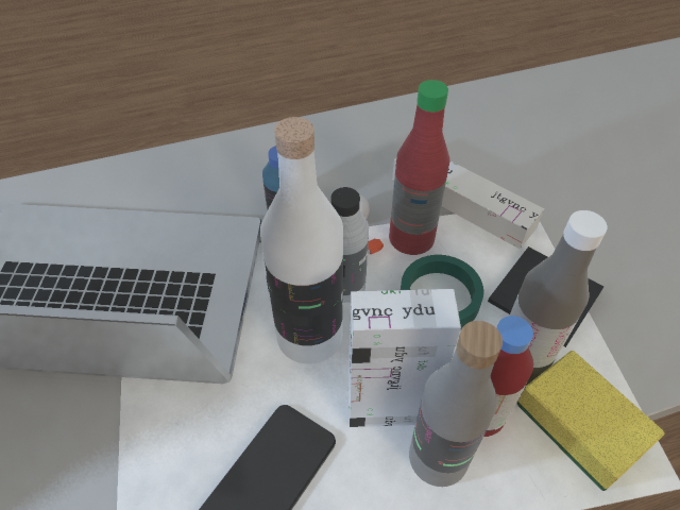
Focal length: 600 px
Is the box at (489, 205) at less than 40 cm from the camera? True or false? False
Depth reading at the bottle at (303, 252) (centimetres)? About 51.9 cm.
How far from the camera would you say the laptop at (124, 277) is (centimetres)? About 72.7 cm from the camera.
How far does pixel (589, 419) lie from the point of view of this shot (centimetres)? 58.6 cm.
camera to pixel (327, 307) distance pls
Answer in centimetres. 59.4 cm or so.
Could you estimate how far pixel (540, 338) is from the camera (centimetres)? Around 57.9 cm.
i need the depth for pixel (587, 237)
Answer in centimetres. I'd estimate 48.3 cm.
